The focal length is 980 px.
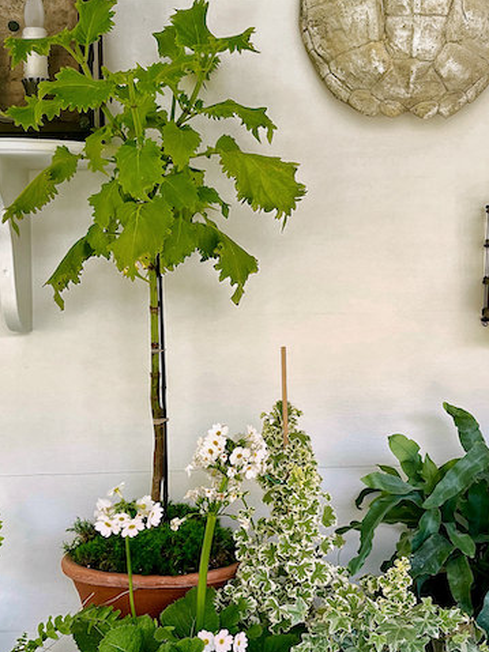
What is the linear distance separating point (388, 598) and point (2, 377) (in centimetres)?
81

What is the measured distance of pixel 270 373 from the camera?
5.76ft

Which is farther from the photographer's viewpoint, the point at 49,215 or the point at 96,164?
the point at 49,215

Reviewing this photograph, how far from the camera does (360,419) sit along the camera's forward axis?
5.80 ft

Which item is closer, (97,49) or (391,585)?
(391,585)

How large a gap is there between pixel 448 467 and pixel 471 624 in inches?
9.5

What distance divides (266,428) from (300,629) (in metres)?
0.32

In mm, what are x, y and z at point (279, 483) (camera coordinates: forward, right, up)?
(1465, 53, -238)

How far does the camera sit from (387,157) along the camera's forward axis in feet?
5.79

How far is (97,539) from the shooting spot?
1555mm

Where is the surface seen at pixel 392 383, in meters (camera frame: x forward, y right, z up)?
(1.77, 0.27, -0.10)

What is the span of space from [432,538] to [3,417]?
0.78 m

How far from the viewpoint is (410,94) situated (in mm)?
1682

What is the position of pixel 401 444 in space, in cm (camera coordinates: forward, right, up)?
(162, 26, -20)

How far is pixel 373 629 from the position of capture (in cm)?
130

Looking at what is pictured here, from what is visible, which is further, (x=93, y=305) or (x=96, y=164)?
(x=93, y=305)

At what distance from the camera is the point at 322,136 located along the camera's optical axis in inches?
69.1

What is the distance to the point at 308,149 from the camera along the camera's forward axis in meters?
1.76

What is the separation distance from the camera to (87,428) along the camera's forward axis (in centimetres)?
175

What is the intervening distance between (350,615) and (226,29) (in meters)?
1.02

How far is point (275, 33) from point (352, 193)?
1.01ft
